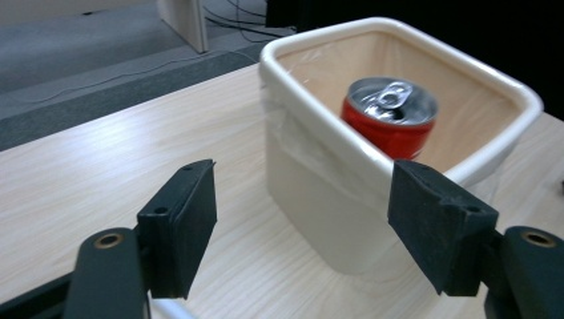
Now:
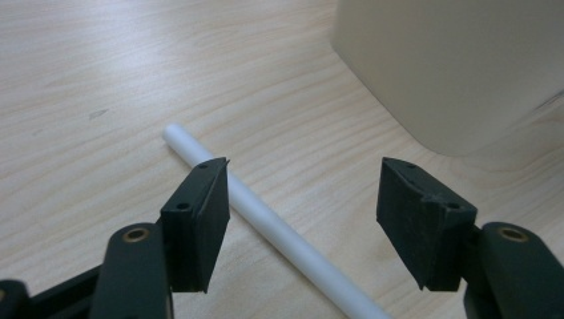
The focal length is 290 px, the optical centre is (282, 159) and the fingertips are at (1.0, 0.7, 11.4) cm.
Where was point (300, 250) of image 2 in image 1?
out of view
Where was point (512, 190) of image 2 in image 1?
[394, 296]
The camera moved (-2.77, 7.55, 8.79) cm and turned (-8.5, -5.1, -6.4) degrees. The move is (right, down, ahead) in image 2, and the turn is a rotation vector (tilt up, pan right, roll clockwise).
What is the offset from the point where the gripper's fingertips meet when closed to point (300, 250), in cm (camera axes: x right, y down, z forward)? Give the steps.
Same point in image 1: out of view, so can't triangulate
Estimated depth ≈ 13.4 cm
Right of the camera = (x - centre x) * depth / focal length = (300 - 282) * 13.4 / 290 = 0.8 cm
Down from the camera = (y - centre y) * depth / focal length = (250 - 159) * 13.4 / 290 = 4.2 cm
Offset = (right, down, depth) - fingertips = (0.8, 4.2, 13.4) - (1.0, 0.7, 11.4) = (-0.2, 3.5, 2.0) cm
If I closed now, would that point be between the fingertips? no
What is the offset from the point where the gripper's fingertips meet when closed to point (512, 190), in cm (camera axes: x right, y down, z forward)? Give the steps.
Same point in image 1: (394, 296)
Lens distortion: small
Without the rotation = (394, 296) rotated by (8.5, 5.1, 6.4) degrees = (403, 263)
Parallax in x = 403 - 512 = -109 px
Pixels from centre = 403 - 282 = 121 px
Depth = (focal length * move right - pixels from centre * move ahead) / parallax = (290 * (-2.77) - 121 * 8.79) / (-109) = (-803.3 - 1063.59) / (-109) = -1866.89 / (-109) = 17.1 cm
Right of the camera ≈ 13.8 cm
Down from the camera ≈ 1.8 cm
Offset = (right, down, depth) - fingertips = (13.8, 1.8, 17.1) - (1.0, 0.7, 11.4) = (12.8, 1.1, 5.7) cm
If I closed now, would that point be between the fingertips? no
